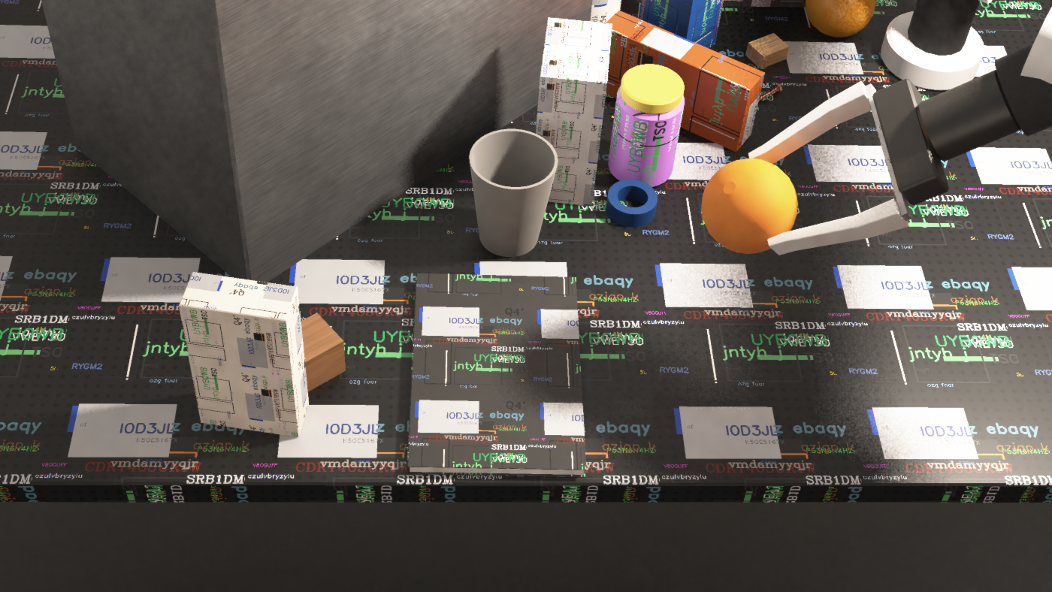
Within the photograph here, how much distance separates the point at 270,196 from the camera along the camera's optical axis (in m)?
1.34

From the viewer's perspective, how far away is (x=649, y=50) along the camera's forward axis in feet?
5.10

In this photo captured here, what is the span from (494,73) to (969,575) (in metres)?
1.11

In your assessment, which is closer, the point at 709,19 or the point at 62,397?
the point at 62,397

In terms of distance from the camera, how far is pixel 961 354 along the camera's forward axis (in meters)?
1.40

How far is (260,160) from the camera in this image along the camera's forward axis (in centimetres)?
130.0

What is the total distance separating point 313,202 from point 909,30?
0.74 meters

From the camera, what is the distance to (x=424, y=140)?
58.31 inches

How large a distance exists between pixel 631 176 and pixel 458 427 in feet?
1.22

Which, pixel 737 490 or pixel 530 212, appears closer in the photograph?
pixel 737 490

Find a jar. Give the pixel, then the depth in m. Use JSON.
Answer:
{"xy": [646, 125], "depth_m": 1.458}

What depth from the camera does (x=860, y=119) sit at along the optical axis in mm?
1625

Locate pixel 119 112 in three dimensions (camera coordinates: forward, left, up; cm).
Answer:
(139.5, 39.5, 17.8)

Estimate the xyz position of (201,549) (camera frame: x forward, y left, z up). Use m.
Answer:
(2.065, 0.467, -0.364)

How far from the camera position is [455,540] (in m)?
2.10

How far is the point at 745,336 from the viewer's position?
139.9cm

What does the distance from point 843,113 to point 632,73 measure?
11.42 inches

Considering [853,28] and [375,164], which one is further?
[853,28]
